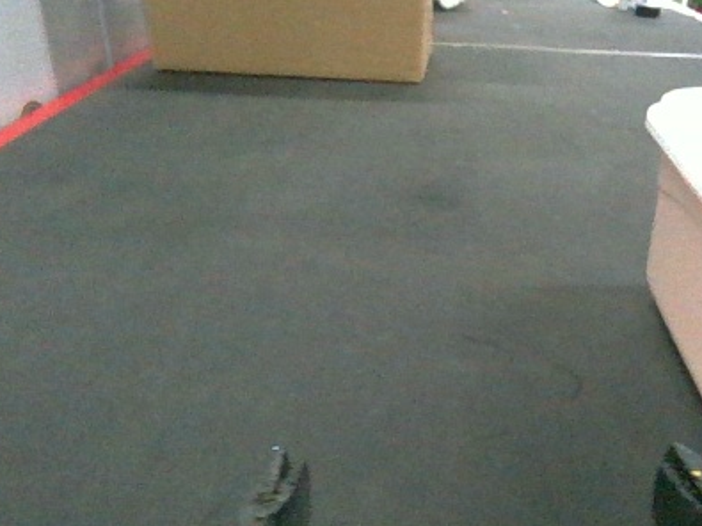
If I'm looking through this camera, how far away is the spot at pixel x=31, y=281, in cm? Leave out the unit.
60.3

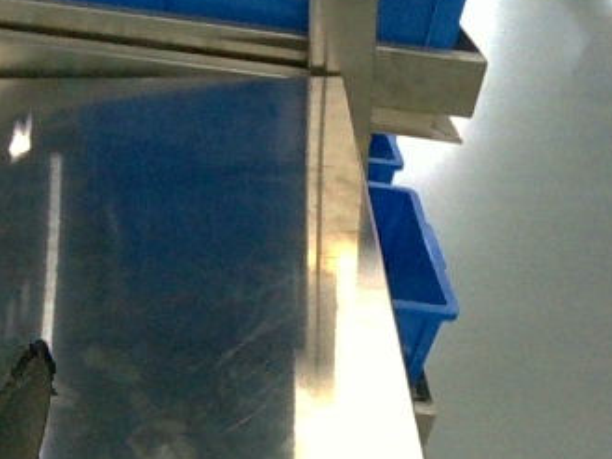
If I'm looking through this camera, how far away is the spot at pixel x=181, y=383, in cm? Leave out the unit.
38.6

